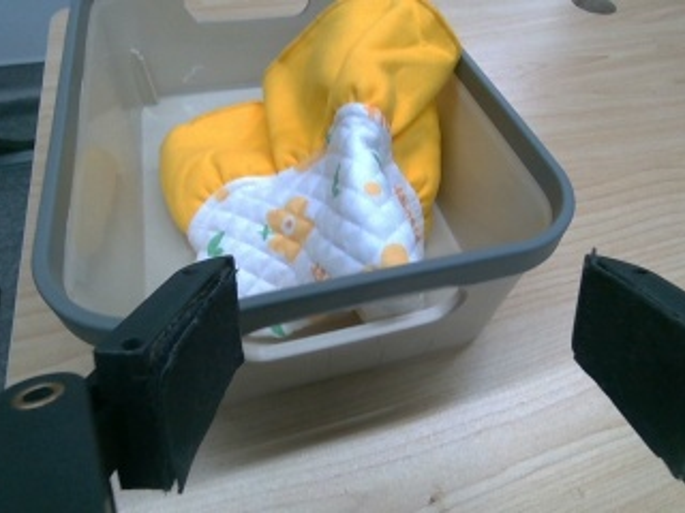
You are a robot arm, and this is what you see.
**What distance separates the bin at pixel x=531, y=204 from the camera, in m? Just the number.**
0.201

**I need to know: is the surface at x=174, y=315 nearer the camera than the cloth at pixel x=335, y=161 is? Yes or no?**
yes

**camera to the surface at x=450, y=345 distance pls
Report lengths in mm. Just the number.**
227

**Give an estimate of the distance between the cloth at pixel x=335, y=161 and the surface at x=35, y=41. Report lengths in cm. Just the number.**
145.7

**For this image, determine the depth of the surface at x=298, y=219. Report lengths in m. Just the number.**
0.220

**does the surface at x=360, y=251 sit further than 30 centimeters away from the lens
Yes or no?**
no

